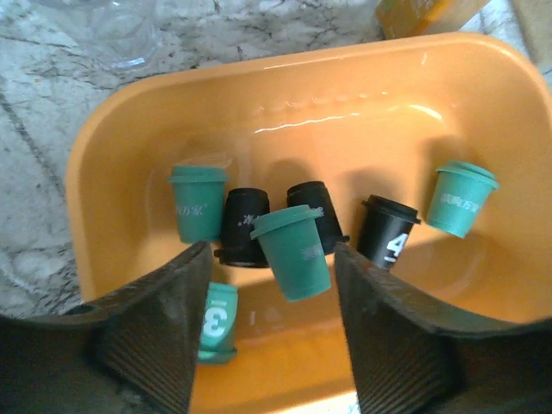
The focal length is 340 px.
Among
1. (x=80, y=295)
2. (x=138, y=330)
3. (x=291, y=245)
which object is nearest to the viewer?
(x=138, y=330)

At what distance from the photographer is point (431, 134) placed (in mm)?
230

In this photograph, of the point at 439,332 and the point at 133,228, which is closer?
the point at 439,332

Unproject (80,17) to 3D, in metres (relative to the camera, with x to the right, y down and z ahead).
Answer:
(-0.123, -0.120, 0.211)

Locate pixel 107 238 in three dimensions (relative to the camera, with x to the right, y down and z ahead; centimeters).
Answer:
(-8.2, 1.5, 16.3)

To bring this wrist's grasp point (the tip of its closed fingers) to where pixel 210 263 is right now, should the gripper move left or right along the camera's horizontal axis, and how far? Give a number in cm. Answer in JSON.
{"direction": "left", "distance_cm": 2.2}

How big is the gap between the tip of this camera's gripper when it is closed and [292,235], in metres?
0.02

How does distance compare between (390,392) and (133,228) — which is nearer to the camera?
(390,392)

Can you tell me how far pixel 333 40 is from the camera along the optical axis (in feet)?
0.77

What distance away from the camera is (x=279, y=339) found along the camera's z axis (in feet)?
0.69

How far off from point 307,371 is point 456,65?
0.18m

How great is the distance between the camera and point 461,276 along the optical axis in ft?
0.74

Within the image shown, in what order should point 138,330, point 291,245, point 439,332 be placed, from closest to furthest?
point 439,332 → point 138,330 → point 291,245

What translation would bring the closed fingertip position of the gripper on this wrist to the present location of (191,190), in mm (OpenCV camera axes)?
(-39, -28, 34)

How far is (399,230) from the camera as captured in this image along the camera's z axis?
194 millimetres

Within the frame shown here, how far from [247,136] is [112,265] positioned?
0.357 ft

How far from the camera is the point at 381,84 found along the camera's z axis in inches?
7.87

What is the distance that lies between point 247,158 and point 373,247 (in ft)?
0.31

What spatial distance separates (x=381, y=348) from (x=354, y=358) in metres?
0.03

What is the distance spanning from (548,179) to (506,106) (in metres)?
0.05

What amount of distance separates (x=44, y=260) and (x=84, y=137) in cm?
10.2

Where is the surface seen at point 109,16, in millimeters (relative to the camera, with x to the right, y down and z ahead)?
(-104, -120, 209)

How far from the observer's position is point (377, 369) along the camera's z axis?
0.08 meters

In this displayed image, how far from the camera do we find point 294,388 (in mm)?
161

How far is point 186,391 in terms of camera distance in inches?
4.33

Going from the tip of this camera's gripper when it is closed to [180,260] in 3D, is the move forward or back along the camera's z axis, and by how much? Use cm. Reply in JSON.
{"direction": "back", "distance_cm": 3.2}
